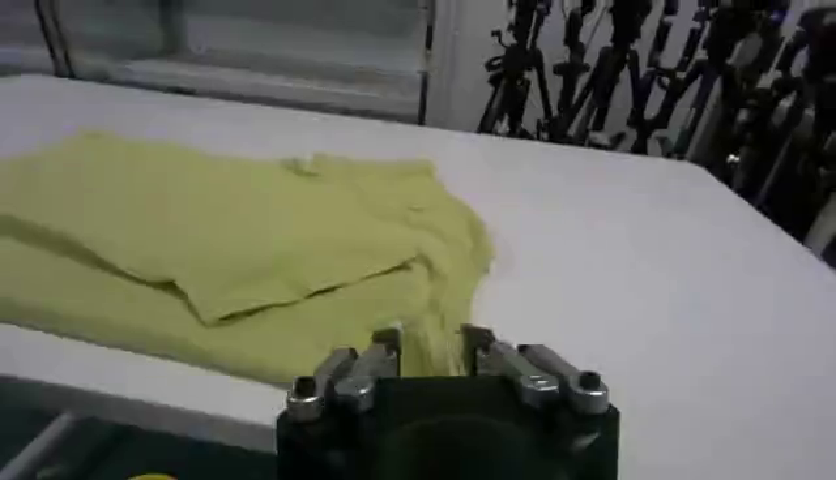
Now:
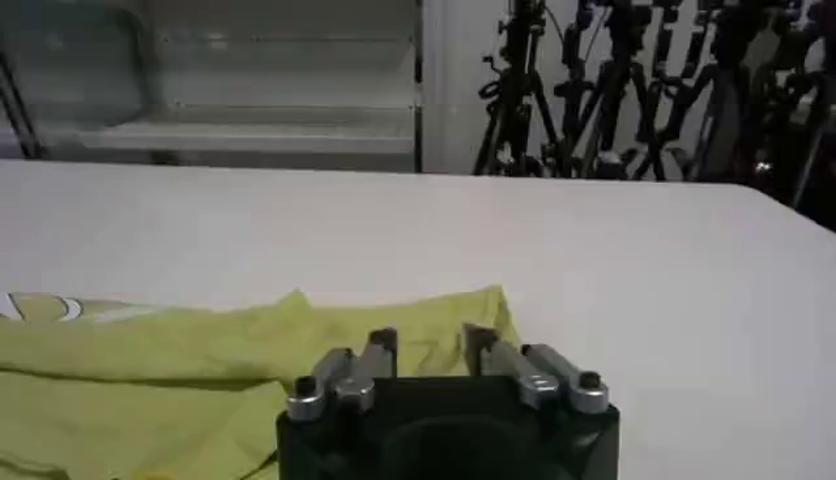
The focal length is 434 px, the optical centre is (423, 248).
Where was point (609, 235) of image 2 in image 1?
[565, 186]
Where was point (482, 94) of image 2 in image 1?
[488, 67]
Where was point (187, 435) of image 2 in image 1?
[235, 265]
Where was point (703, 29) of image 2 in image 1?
[700, 25]
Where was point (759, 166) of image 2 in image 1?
[730, 158]
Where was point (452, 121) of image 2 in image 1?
[458, 91]
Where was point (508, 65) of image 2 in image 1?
[514, 41]
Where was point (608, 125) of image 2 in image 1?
[600, 108]
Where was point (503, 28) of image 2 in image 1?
[512, 4]
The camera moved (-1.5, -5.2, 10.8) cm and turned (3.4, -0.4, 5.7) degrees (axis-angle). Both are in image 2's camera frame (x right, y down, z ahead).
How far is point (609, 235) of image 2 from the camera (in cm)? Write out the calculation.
In image 1: (565, 186)
Lens distortion: small
Without the rotation = (565, 186) rotated by (-3.4, 0.4, -5.7) degrees = (562, 198)
Shift in x = 562 - 609 = -47 px
Pixels from centre = 562 - 423 = 139 px
Depth = (focal length * move right - pixels from centre * move ahead) / shift = (434 * (-1.5) - 139 * 10.8) / (-47) = (-651 - 1501.2) / (-47) = -2152.2 / (-47) = 45.8 cm
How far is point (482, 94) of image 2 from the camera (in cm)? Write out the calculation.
In image 1: (488, 67)
Lens distortion: small
Without the rotation = (488, 67) rotated by (-3.4, 0.4, -5.7) degrees = (473, 91)
Shift in x = 473 - 482 = -9 px, too small to triangulate
Estimated depth ≈ 128.4 cm
